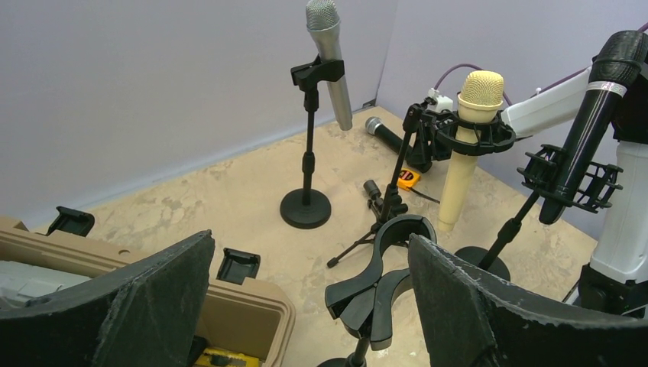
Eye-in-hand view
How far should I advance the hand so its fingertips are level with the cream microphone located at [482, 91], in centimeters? ~24.4cm
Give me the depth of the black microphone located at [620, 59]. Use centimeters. ~36.6cm
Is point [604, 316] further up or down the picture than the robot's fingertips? down
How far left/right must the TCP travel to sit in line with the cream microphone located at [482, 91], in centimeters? 18.2cm to the right
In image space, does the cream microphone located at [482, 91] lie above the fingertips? yes
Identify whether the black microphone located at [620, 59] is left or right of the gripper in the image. right
